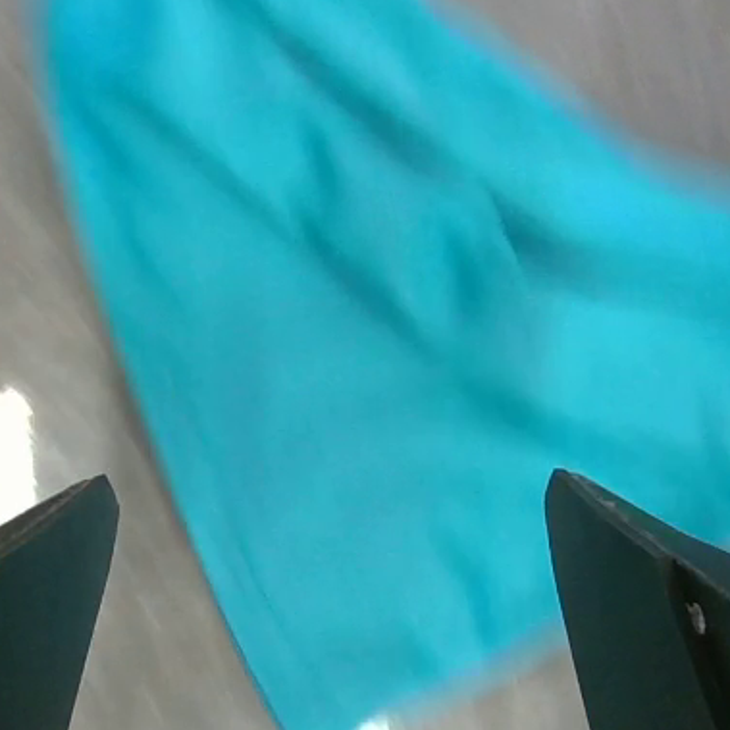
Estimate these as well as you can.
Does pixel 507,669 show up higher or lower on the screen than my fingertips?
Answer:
lower
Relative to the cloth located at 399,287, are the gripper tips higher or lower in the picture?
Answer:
lower
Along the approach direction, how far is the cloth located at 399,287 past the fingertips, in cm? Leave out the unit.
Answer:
12.9
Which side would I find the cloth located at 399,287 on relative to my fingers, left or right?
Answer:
right
